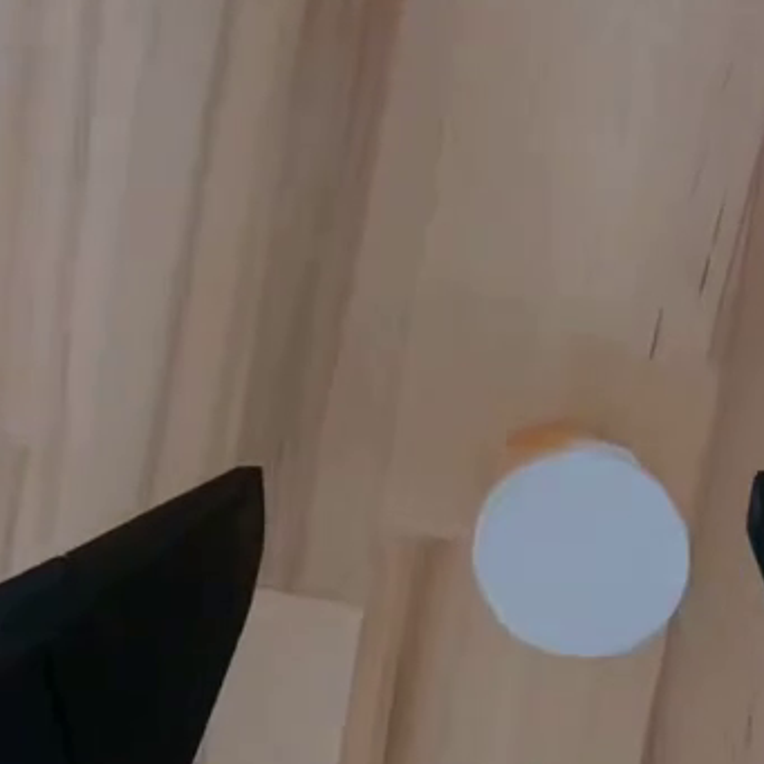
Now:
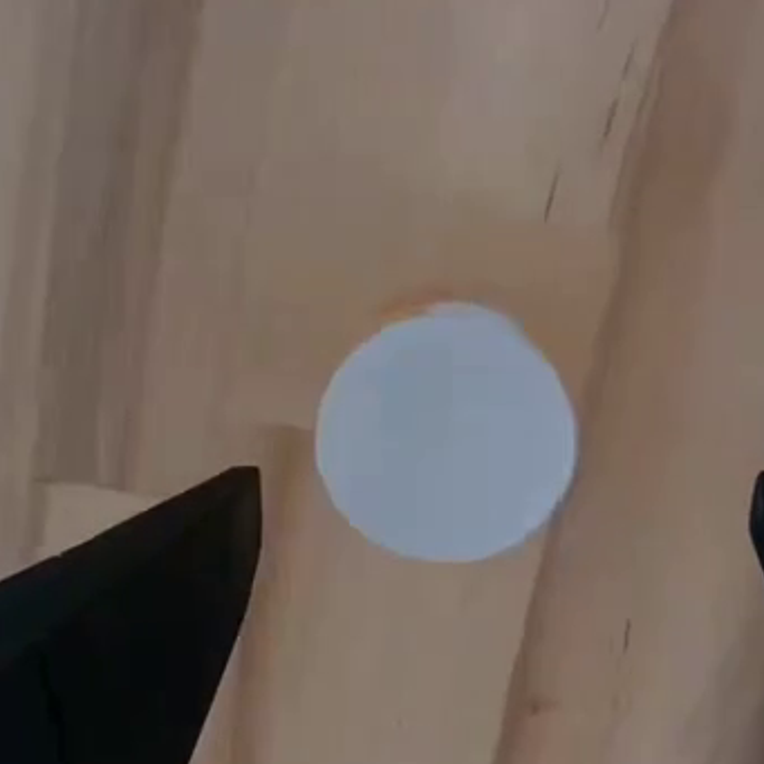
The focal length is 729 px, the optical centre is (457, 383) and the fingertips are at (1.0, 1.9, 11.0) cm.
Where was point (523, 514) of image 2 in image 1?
[646, 612]
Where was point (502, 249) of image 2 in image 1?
[615, 381]
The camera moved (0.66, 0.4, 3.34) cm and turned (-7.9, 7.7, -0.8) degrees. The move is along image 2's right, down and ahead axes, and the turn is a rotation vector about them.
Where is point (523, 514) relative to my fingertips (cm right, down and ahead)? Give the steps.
Same point in image 1: (646, 612)
Lens distortion: small, but the point shifts too little to triangulate reliably
Depth by eye ≈ 12.5 cm
Right of the camera = (x - centre x) * depth / focal length = (523 - 457) * 12.5 / 729 = 1.1 cm
Down from the camera = (y - centre y) * depth / focal length = (514 - 383) * 12.5 / 729 = 2.2 cm
Offset = (right, down, depth) - fingertips = (1.1, 2.2, 12.5) - (1.0, 1.9, 11.0) = (0.1, 0.3, 1.5) cm
Would closing now pinch that exact spot? maybe
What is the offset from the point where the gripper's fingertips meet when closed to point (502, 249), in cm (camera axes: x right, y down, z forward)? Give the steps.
Same point in image 1: (615, 381)
Lens distortion: small
Without the rotation = (615, 381) rotated by (7.9, -7.7, 0.8) degrees = (516, 282)
Shift in y = 282 - 249 = 33 px
Pixels from centre = 282 - 383 = -101 px
Depth = (focal length * move down - pixels from centre * move ahead) / shift = (729 * 0.4 - (-101) * 3.34) / 33 = (291.6 - (-337.34)) / 33 = 628.94 / 33 = 19.1 cm
Right of the camera = (x - centre x) * depth / focal length = (502 - 457) * 19.1 / 729 = 1.2 cm
Down from the camera = (y - centre y) * depth / focal length = (249 - 383) * 19.1 / 729 = -3.5 cm
Offset = (right, down, depth) - fingertips = (1.2, -3.5, 19.1) - (1.0, 1.9, 11.0) = (0.2, -5.4, 8.1) cm
Would closing now pinch that exact spot? no
